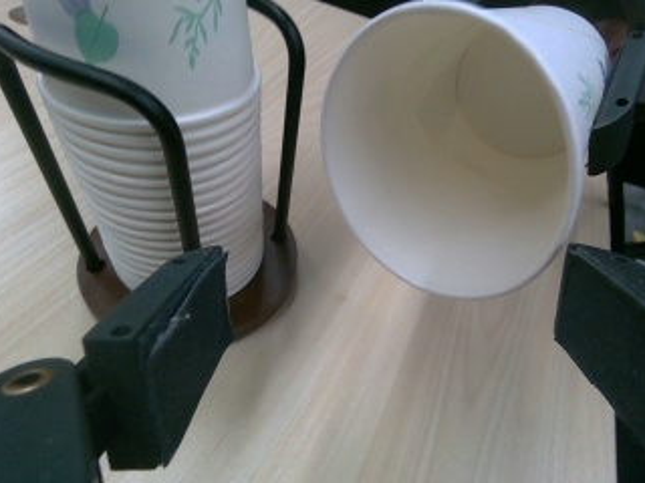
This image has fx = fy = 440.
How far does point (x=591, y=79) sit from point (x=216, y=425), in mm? approximately 181 mm
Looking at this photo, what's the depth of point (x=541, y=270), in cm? approximately 8.7 cm
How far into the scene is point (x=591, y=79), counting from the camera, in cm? approximately 10.7 cm
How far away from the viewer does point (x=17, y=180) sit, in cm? approximately 26.5 cm
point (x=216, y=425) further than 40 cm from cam no
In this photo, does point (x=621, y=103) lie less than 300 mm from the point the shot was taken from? yes
